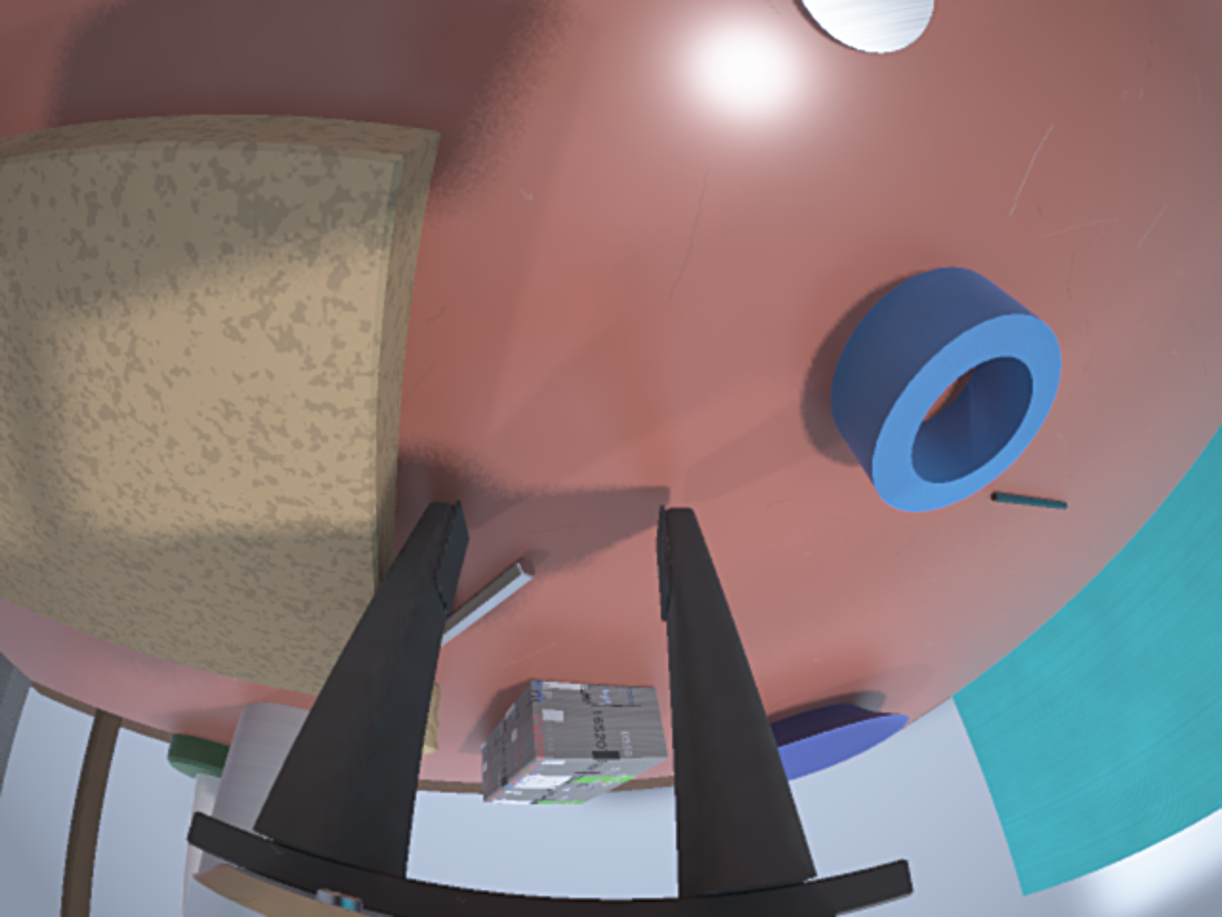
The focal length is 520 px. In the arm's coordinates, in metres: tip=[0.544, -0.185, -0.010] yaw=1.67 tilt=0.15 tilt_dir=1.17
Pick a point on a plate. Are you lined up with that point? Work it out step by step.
Plate: at (833, 742)
Where the gripper would land: (558, 509)
Gap right in the picture ≈ 0.167 m
Gap up in the picture ≈ -0.258 m
Picture right, in the arm's axes = (cos(yaw), sin(yaw)) = (cos(1.67), sin(1.67)) = (-0.099, 0.995)
Picture up, in the arm's axes = (-sin(yaw), cos(yaw)) = (-0.995, -0.099)
Move = gap right × picture right + gap up × picture up = 0.167 × (-0.099, 0.995) + (-0.258) × (-0.995, -0.099) = (0.240, 0.192) m
Goal = tip + move = (0.544, -0.185) + (0.240, 0.192) = (0.784, 0.007) m
Distance to move = √(0.240² + 0.192²) = 0.307 m
Lined up (within 0.02 m)? 0.307 ≥ 0.02, so no
